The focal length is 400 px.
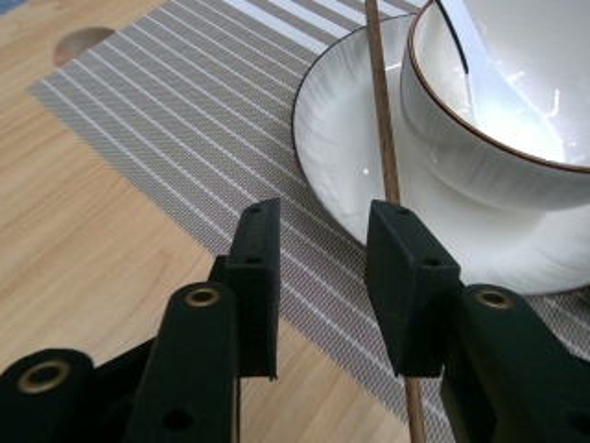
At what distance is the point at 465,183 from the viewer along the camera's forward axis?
168mm

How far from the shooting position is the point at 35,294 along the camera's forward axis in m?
0.194

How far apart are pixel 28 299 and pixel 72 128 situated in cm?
11.0

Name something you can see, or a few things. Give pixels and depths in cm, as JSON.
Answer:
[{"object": "plate", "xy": [321, 111], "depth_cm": 22.7}, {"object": "chopstick", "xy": [386, 139], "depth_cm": 21.6}, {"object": "bowl", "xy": [489, 155], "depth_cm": 14.5}]

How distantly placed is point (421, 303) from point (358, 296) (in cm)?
11.8

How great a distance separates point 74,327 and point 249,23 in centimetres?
23.2

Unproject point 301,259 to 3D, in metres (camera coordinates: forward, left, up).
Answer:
(0.201, -0.003, -0.019)

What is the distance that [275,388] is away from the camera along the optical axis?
6.80 inches

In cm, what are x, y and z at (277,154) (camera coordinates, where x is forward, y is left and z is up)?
(23.3, 1.0, 3.9)

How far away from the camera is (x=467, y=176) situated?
0.531 feet

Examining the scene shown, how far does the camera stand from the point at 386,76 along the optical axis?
246mm

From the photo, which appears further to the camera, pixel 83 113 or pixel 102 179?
pixel 83 113

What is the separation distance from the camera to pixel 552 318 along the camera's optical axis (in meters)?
0.187

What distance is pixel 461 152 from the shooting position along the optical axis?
15.4cm

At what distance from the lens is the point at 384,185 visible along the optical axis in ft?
0.685

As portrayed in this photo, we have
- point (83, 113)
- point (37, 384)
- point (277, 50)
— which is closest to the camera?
point (37, 384)

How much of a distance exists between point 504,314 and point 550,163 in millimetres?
94

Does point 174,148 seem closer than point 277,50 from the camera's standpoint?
Yes
